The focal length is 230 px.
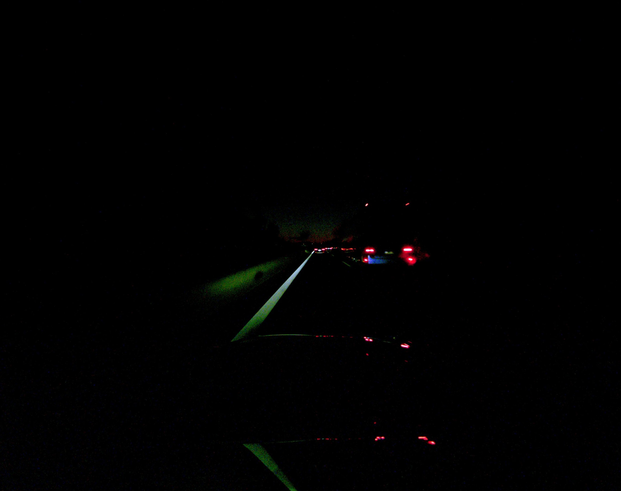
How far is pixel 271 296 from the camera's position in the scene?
22.7ft

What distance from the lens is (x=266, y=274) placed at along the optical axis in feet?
36.2

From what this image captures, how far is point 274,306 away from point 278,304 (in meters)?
0.19

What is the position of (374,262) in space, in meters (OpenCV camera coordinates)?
(3.04, 0.91, 11.92)

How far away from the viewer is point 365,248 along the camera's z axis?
1321 cm

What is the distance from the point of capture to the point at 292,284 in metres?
8.98

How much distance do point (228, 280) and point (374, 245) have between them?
7.63m

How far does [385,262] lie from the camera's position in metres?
11.9

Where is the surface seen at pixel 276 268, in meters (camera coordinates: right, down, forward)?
(-2.26, 1.41, 13.64)

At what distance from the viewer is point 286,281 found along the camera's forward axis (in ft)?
32.2

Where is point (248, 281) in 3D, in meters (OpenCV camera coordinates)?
(-2.39, 1.33, 8.39)

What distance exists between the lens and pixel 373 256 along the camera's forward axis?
467 inches

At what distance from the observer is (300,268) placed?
15265 mm

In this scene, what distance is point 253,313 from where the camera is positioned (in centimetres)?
510
